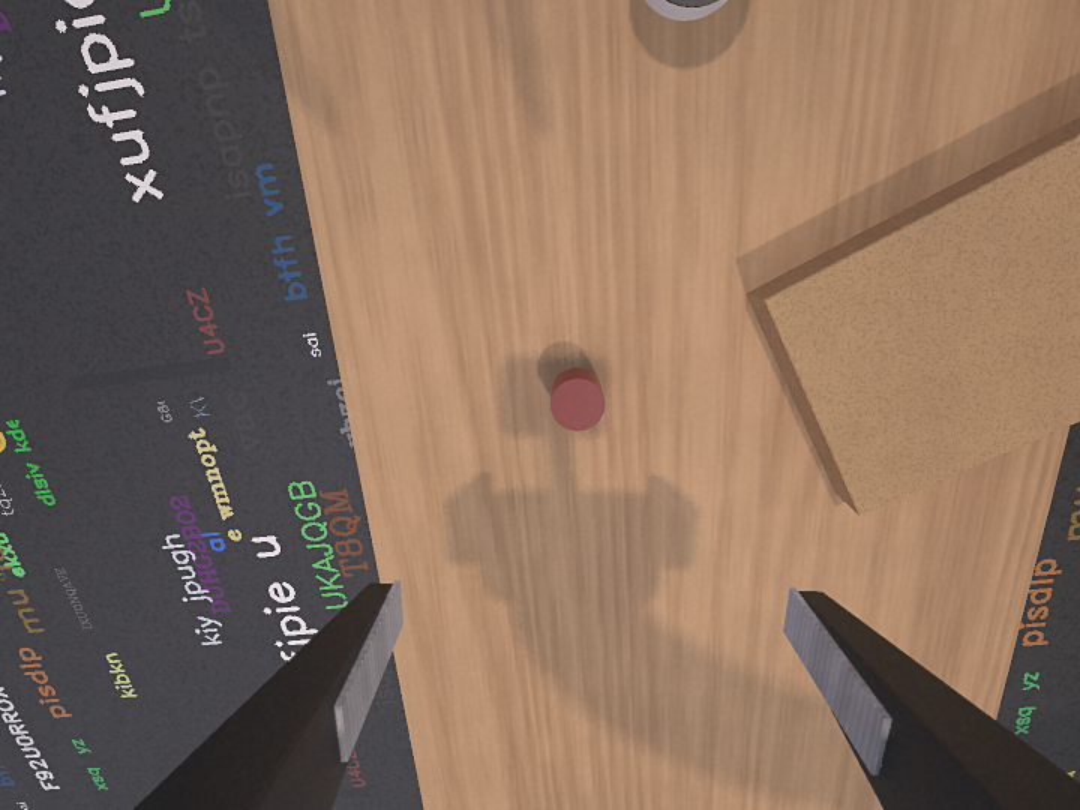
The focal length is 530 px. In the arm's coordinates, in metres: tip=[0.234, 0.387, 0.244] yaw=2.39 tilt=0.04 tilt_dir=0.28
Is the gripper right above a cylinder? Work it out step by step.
Cylinder: pixel (576, 399)
Where the gripper would land: (576, 390)
Gap right in the picture ≈ 0.001 m
Gap up in the picture ≈ -0.005 m
Picture right, in the arm's axes = (cos(yaw), sin(yaw)) = (cos(2.39), sin(2.39)) = (-0.731, 0.683)
Picture up, in the arm's axes = (-sin(yaw), cos(yaw)) = (-0.683, -0.731)
Move = gap right · picture right + gap up · picture up = 0.001 · (-0.731, 0.683) + (-0.005) · (-0.683, -0.731) = (0.003, 0.004) m
Goal = tip + move = (0.234, 0.387) + (0.003, 0.004) = (0.237, 0.391) m
Distance to move = √(0.003² + 0.004²) = 0.005 m
Lined up (within 0.02 m)? 0.005 < 0.02, so yes
